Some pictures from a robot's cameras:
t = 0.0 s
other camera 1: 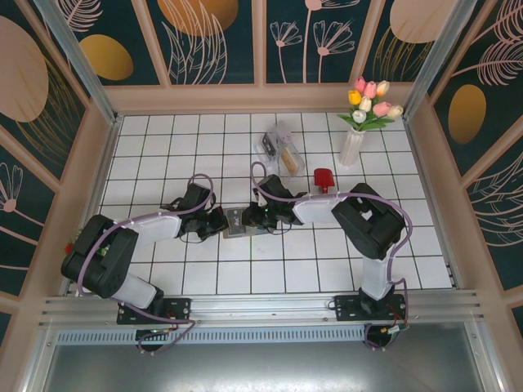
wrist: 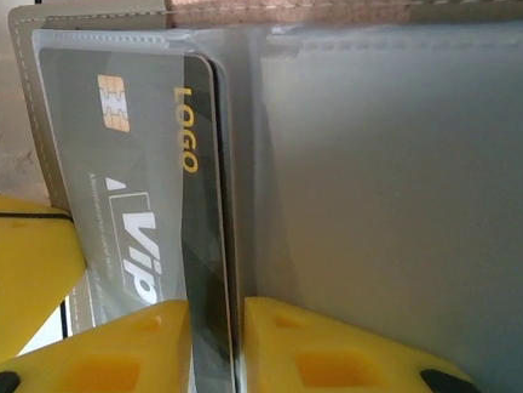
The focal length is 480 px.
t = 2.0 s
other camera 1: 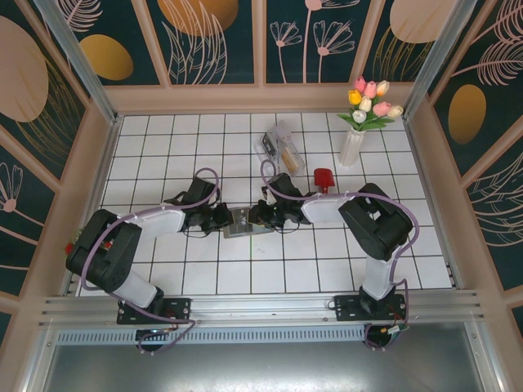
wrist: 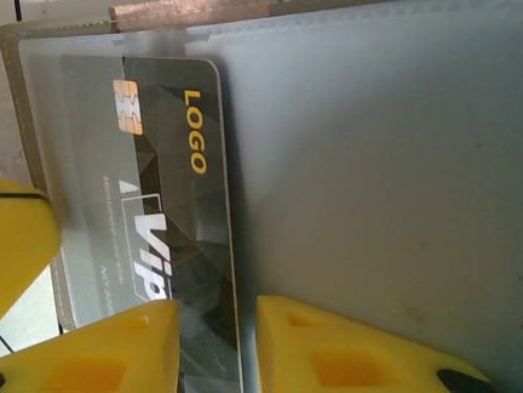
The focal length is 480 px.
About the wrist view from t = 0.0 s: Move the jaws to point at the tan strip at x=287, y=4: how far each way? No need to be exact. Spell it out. right by zero inches, then up by two inches
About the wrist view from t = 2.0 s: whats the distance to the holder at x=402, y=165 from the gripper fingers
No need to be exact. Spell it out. two inches
